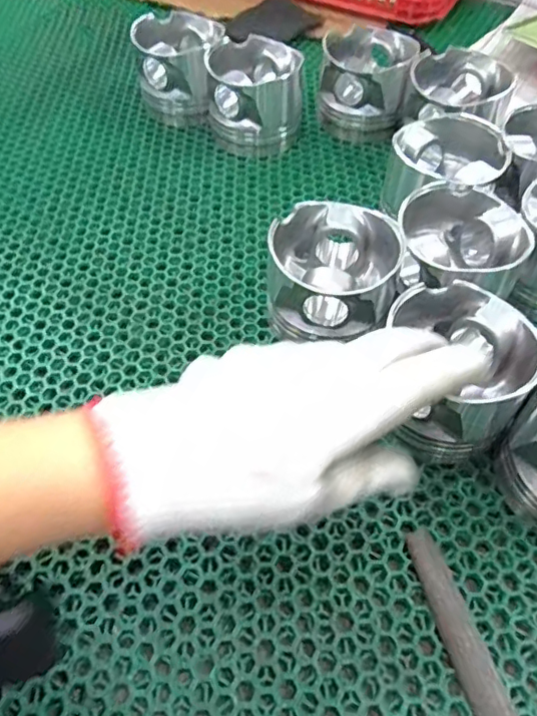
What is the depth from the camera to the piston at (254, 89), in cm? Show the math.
Opposite edges: (255, 34), (255, 157)
True size parallel to the image plane ~ 11.8 cm
Size in the image = 157 - 34 = 123 px
Focal length ~ 560 px
Depth = focal length * true size / size in the image = 560 * 11.8 / 123 = 53.7 cm
